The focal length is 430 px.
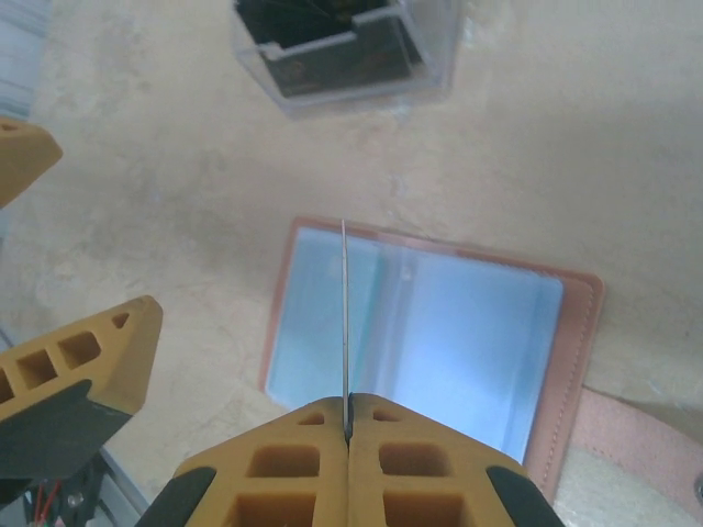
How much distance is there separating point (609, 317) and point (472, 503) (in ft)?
0.423

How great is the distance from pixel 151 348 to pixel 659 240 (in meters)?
0.183

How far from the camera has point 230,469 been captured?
6.3 cm

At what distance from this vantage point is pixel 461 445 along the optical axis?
0.070 m

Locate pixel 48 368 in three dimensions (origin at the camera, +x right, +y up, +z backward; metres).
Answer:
(-0.092, -0.033, -0.132)

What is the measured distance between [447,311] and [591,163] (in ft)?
0.267

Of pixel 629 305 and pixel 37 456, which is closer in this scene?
pixel 37 456

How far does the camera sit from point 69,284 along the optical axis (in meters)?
0.425

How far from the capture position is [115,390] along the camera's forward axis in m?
0.133

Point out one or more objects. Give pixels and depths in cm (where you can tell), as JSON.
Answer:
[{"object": "thin dark card", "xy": [345, 317]}, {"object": "table", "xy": [166, 166], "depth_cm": 34.0}, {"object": "open pink card holder", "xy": [472, 342], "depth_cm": 18.0}]

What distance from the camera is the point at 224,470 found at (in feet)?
0.206

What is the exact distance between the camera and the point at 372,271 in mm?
208

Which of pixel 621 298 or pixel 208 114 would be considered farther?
pixel 208 114

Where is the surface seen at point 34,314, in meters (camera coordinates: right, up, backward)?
(-0.346, -0.059, -0.471)

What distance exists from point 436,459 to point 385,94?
19.2cm

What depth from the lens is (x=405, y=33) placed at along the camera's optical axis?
0.183m

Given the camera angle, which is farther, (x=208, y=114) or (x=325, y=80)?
(x=208, y=114)

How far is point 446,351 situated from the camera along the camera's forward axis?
187mm
